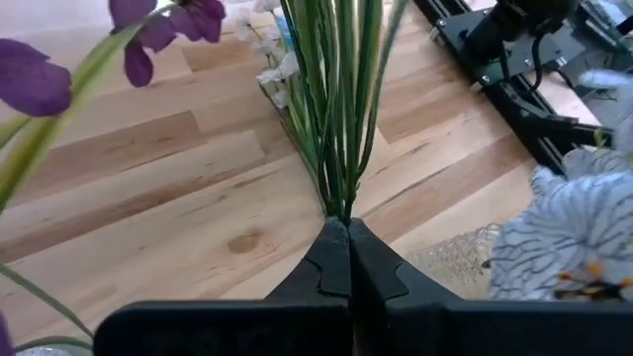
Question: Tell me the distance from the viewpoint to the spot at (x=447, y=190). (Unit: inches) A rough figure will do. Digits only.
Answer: 15

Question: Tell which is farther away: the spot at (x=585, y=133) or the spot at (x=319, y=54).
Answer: spot at (x=585, y=133)

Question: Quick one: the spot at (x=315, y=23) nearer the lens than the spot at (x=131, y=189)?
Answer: Yes.

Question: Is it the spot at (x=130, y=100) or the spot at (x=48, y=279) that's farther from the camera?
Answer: spot at (x=130, y=100)

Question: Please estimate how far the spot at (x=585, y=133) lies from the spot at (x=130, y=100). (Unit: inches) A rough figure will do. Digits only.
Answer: 21

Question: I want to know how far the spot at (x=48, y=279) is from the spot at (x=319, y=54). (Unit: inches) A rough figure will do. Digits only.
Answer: 11

